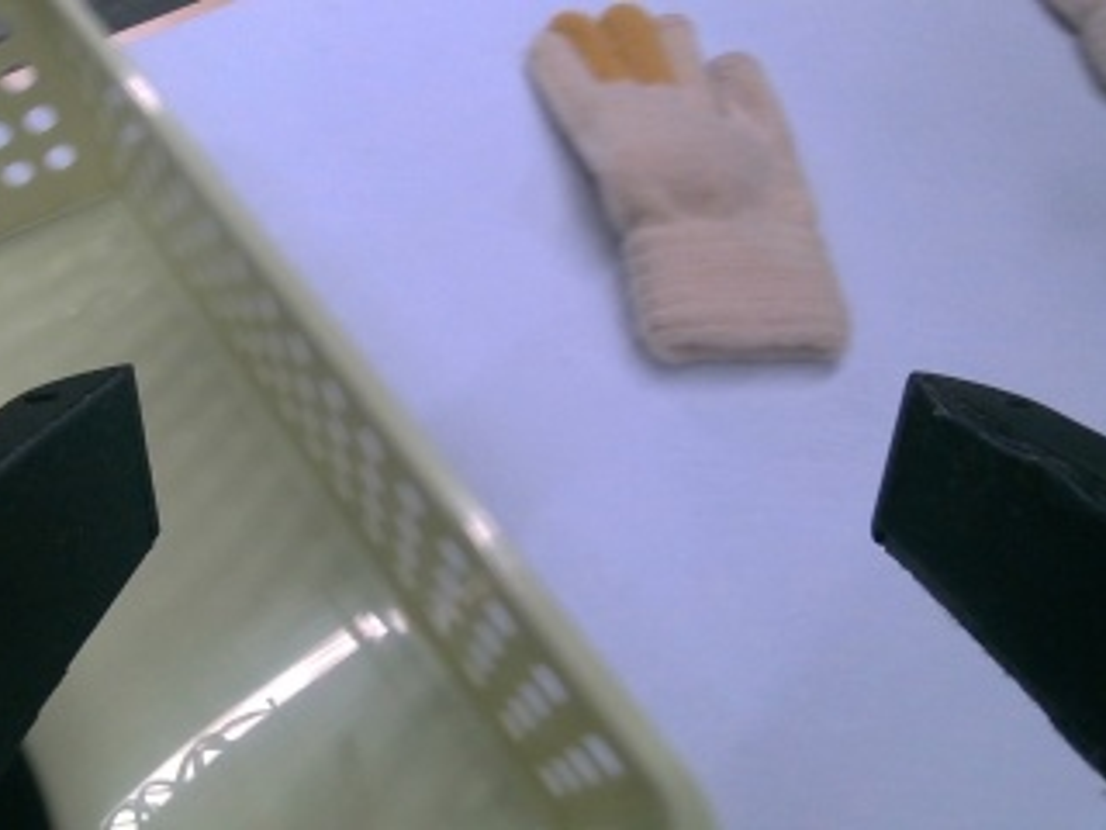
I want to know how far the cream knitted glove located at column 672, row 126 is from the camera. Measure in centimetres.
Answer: 28.1 centimetres
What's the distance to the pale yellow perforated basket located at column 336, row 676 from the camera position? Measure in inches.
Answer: 7.8 inches
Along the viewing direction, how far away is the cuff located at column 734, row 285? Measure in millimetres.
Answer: 258 millimetres
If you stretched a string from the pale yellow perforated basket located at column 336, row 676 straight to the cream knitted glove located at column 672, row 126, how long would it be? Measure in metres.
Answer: 0.225 metres
